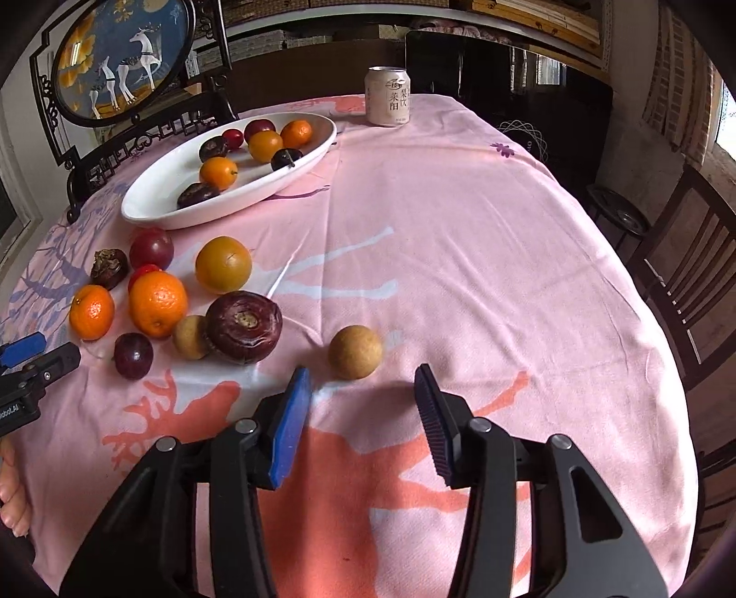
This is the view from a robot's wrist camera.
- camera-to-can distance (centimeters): 31.2
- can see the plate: True
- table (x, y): (460, 258)
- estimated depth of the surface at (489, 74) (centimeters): 178.6
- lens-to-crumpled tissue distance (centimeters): Not in view
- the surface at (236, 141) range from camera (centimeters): 30.0
